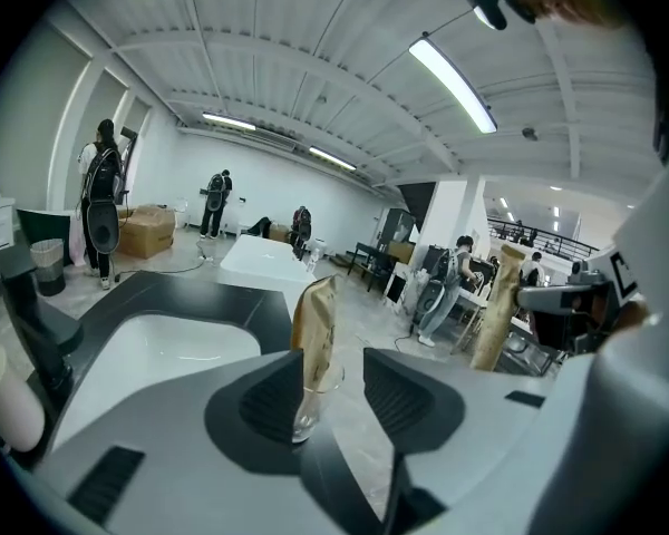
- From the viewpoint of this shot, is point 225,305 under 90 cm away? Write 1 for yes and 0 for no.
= 1
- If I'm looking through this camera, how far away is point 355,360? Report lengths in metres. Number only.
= 1.434
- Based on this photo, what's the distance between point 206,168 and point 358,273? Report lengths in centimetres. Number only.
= 490.3
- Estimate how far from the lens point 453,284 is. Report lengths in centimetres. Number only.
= 187.1
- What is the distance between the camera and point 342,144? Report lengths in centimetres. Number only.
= 316.3
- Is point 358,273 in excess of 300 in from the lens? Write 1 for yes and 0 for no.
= 0
